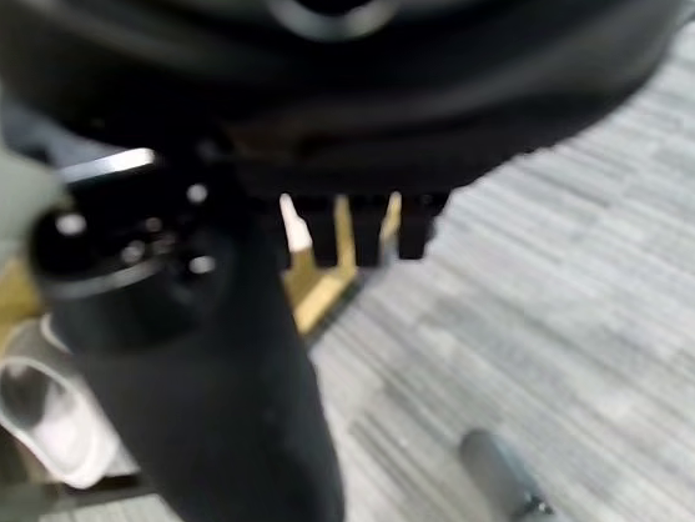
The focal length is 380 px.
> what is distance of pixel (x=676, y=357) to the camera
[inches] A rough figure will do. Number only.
17
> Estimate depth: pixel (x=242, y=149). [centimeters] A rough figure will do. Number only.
6
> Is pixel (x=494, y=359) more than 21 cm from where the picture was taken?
yes
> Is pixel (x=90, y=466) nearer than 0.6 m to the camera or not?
yes
